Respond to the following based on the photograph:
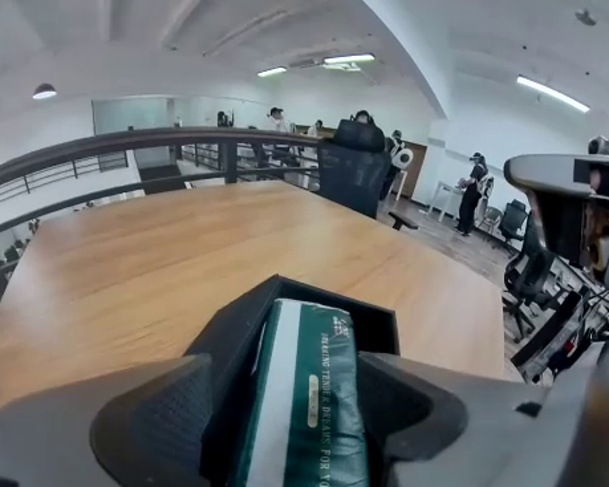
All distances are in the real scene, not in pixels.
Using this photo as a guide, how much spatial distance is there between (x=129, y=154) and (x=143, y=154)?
47.1 centimetres

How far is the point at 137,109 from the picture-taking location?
3.819m

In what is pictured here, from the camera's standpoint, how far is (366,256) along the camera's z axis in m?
0.467

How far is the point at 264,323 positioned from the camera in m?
0.153

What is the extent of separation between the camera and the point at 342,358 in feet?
0.419

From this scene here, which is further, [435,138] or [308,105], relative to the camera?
[308,105]

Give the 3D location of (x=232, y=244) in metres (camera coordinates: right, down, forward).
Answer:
(-0.151, 0.001, 0.408)

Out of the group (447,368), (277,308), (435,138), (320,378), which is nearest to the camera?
(320,378)

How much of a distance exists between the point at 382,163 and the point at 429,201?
13.361ft

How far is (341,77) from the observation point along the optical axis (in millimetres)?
4559

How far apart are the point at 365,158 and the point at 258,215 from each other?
0.980 metres

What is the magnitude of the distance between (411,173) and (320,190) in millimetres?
4424

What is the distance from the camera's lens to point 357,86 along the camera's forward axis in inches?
176.84

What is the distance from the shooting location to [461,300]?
378mm

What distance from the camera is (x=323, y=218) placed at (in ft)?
2.086

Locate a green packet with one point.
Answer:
[312,454]

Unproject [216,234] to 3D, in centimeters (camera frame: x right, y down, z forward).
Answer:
(-20.0, -2.4, 43.5)

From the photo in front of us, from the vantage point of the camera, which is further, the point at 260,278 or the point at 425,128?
the point at 425,128
